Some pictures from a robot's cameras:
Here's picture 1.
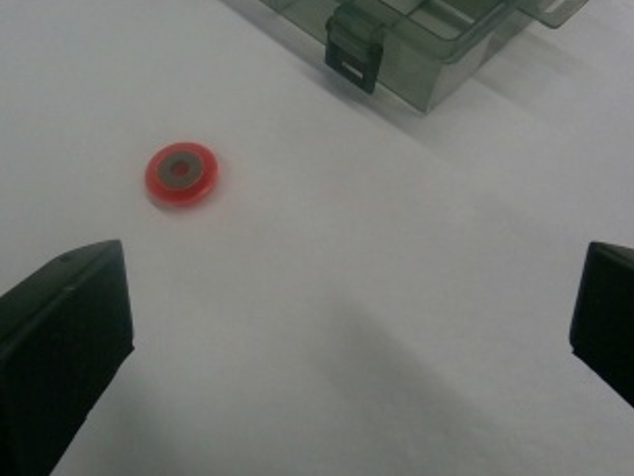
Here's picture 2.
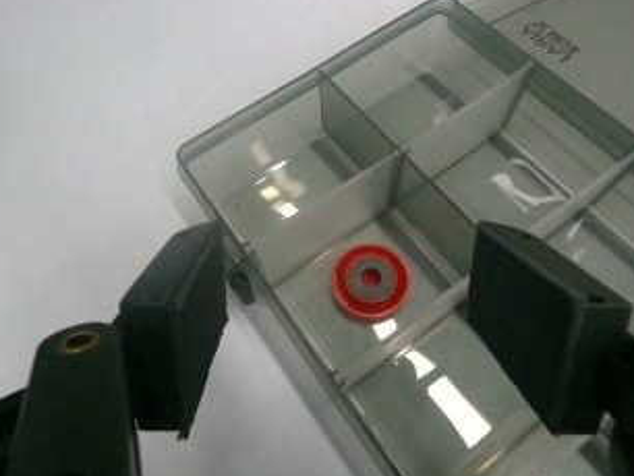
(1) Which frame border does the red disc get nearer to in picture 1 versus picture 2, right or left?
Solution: left
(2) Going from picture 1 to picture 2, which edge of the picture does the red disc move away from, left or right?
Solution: left
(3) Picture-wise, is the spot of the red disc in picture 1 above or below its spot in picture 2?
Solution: above
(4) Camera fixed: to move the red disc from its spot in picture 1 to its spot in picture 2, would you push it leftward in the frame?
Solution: no
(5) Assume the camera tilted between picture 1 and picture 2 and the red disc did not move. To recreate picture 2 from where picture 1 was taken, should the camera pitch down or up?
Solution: up
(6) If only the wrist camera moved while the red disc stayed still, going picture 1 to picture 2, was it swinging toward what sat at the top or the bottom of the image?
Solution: the top
